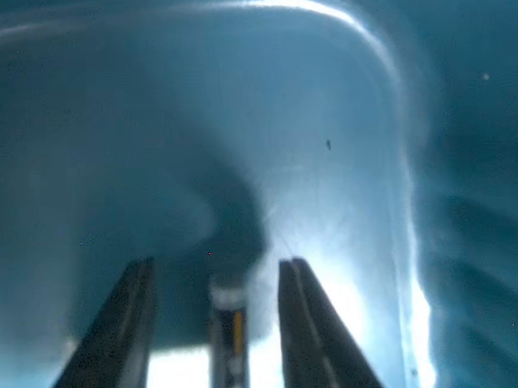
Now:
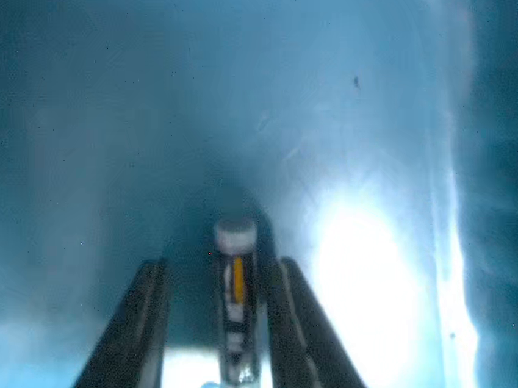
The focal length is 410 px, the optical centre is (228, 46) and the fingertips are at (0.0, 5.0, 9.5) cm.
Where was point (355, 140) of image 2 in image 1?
[328, 196]
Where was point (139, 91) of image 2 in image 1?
[126, 151]
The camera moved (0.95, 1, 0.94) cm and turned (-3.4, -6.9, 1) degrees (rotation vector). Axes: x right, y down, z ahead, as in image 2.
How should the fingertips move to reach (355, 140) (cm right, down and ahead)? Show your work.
In image 1: (328, 196)
Lens distortion: small, but non-square pixels can throw off triangulation
Estimated depth ≈ 10.0 cm
Right of the camera ≈ 3.1 cm
Down from the camera ≈ 2.1 cm
Offset = (right, down, depth) − fingertips = (3.1, 2.1, 10.0) − (0.0, 5.0, 9.5) = (3.1, -2.9, 0.5) cm
Between the fingers? no
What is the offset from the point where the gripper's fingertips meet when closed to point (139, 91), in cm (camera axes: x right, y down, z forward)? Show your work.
In image 1: (126, 151)
Lens distortion: small
Without the rotation = (126, 151) rotated by (3.4, 6.9, -1) degrees = (180, 125)
Disparity in x = 180 − 139 = 41 px
Pixels from centre = 180 − 228 = -48 px
Depth = (focal length × move right − pixels from centre × move ahead) / disparity = (410 × 0.95 − (-48) × 0.94) / 41 = (389.5 − (-45.12)) / 41 = 434.62 / 41 = 10.6 cm
Right of the camera = (x − centre x) × depth / focal length = (139 − 228) × 10.6 / 410 = -2.3 cm
Down from the camera = (y − centre y) × depth / focal length = (91 − 46) × 10.6 / 410 = 1.2 cm
Offset = (right, down, depth) − fingertips = (-2.3, 1.2, 10.6) − (0.0, 5.0, 9.5) = (-2.3, -3.8, 1.1) cm
Between the fingers? no
